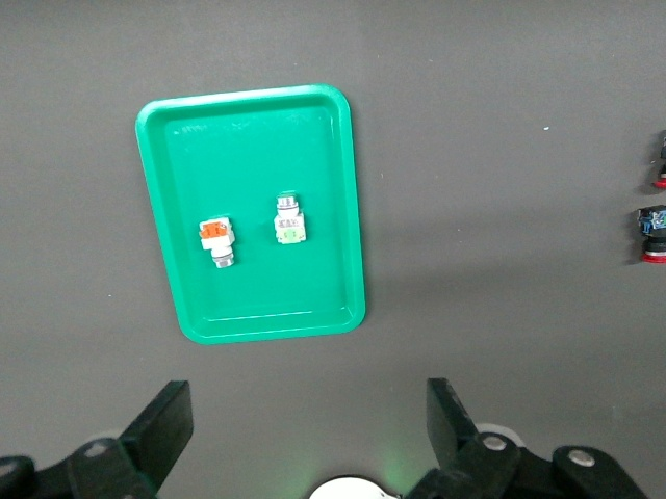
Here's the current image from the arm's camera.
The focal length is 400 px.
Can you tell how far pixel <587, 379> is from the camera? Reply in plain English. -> In this image, the depth of pixel <587, 379> is roughly 63.7 cm.
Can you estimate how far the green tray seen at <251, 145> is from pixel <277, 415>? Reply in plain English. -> Between pixel <277, 415> and the green tray seen at <251, 145>, the distance is 42.2 cm.
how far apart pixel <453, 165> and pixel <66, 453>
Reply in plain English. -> A straight line from pixel <453, 165> to pixel <66, 453> would be 76.6 cm long.
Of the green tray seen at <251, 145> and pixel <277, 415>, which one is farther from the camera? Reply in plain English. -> Between the green tray seen at <251, 145> and pixel <277, 415>, the one that lies farther from the camera is pixel <277, 415>.
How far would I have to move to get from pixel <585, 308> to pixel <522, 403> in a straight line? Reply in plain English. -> Taking depth into account, pixel <585, 308> and pixel <522, 403> are 18.3 cm apart.
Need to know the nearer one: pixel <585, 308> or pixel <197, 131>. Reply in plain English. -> Checking pixel <585, 308> against pixel <197, 131>, the one with less depth is pixel <197, 131>.
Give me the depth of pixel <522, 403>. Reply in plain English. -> The depth of pixel <522, 403> is 64.9 cm.
